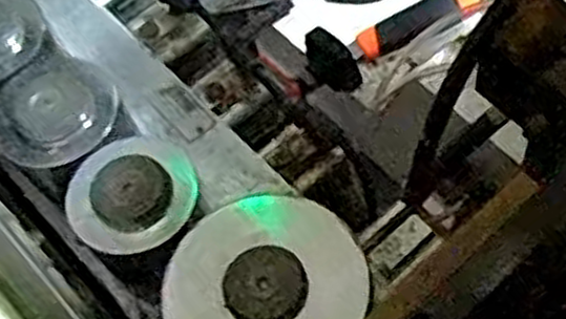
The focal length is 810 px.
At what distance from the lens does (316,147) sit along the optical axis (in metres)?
0.51

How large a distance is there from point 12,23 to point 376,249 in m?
0.25

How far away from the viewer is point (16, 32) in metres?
0.48

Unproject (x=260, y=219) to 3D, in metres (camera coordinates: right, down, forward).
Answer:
(-0.010, 0.029, 0.394)

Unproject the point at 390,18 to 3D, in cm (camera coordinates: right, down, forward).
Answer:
(10.3, -13.5, 77.4)

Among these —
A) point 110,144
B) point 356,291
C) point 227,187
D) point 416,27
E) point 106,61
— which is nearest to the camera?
point 356,291

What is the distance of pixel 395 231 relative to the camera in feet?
1.57

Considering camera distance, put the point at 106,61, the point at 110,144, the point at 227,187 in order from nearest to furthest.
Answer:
the point at 110,144, the point at 227,187, the point at 106,61

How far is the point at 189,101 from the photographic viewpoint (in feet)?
1.75

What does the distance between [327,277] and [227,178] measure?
14.4cm

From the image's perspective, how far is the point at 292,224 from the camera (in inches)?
15.36

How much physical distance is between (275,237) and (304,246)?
15 mm

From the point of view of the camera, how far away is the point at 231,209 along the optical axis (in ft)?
1.31

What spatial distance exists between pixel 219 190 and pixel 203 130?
44mm

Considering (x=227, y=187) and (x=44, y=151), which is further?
(x=227, y=187)

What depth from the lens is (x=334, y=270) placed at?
1.235 feet

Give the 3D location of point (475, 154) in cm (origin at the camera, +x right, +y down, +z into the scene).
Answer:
(12.8, -0.3, 53.0)

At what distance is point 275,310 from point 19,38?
229mm

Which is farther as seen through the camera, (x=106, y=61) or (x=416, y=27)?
(x=416, y=27)

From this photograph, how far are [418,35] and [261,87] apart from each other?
27.3 cm

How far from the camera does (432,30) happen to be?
0.76 metres

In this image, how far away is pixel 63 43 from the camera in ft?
1.86
